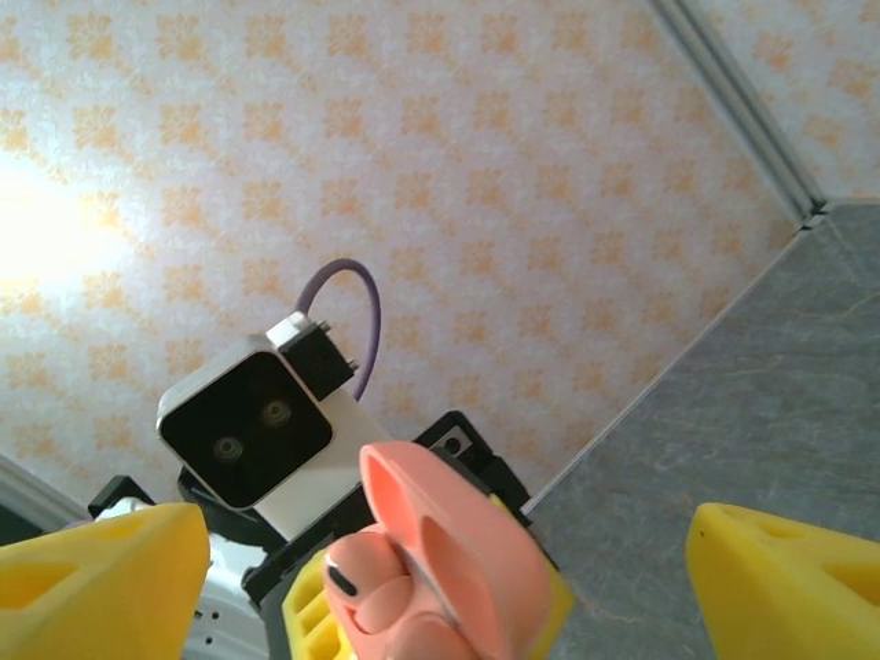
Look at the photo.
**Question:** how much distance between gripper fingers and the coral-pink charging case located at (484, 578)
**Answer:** ~11 millimeters

